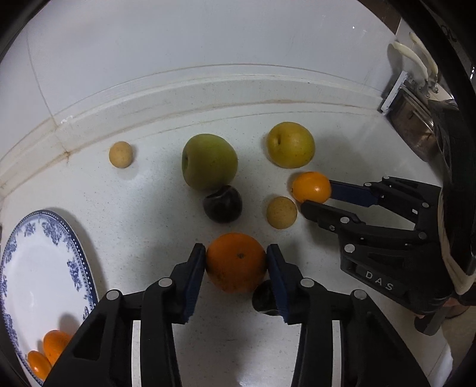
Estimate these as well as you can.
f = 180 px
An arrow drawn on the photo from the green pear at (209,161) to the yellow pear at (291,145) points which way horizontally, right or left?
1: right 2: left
1
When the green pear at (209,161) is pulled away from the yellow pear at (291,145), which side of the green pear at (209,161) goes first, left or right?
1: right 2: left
2
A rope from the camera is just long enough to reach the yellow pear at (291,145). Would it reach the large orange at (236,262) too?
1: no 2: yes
2
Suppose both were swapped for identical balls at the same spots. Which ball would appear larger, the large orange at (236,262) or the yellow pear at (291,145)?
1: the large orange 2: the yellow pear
1
